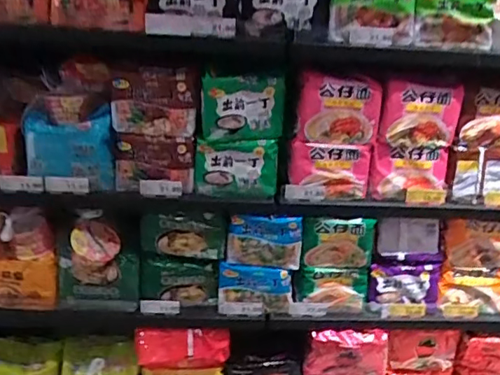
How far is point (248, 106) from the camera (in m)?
1.067
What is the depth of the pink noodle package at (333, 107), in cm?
107.3
